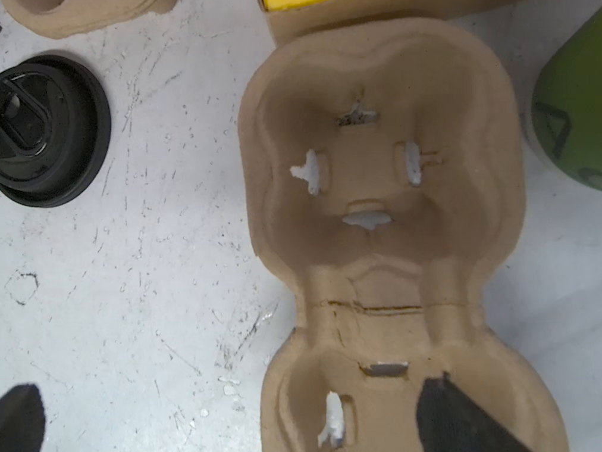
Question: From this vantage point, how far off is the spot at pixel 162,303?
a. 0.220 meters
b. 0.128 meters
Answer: a

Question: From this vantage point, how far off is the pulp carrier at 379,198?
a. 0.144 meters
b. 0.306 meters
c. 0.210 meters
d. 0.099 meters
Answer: c

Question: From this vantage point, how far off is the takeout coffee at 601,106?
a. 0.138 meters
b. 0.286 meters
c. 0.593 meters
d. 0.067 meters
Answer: a

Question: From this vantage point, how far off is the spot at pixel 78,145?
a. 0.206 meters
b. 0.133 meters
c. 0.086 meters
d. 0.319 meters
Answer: a

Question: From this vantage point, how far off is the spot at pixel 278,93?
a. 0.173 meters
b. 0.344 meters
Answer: a

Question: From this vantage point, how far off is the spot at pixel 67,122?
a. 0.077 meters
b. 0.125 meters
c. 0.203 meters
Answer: c

